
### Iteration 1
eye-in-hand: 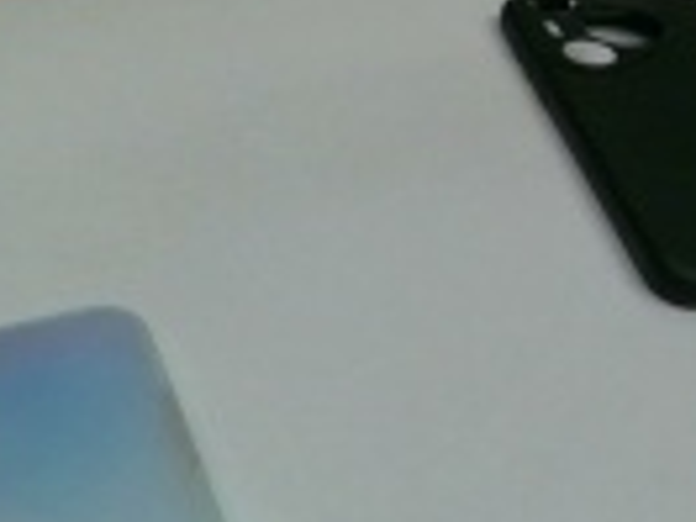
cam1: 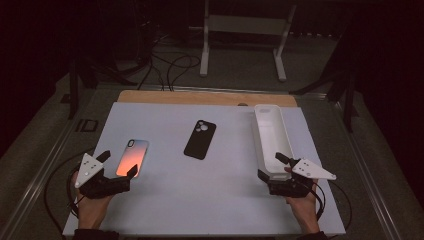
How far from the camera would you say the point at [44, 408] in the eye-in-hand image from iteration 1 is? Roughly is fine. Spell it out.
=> twenty-five centimetres

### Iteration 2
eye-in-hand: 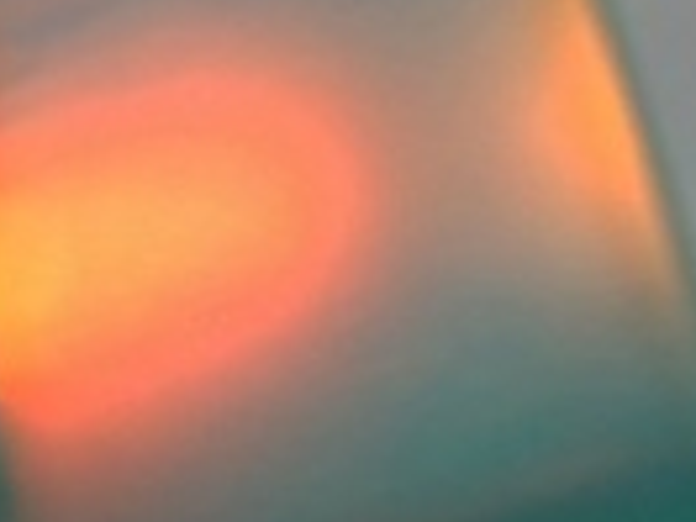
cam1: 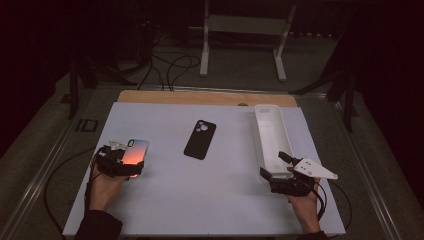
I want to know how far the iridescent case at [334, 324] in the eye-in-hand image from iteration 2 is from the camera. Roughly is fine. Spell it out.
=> ten centimetres
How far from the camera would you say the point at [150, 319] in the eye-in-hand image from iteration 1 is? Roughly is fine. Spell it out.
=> twenty-nine centimetres
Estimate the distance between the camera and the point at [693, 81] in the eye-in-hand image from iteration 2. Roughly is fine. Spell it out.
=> fourteen centimetres
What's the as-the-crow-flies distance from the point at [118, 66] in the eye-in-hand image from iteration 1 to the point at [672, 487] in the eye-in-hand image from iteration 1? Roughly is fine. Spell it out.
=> twenty-three centimetres
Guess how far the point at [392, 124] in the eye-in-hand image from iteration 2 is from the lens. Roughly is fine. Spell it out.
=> thirteen centimetres
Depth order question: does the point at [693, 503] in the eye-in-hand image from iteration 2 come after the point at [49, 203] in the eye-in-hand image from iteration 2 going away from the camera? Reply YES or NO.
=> NO
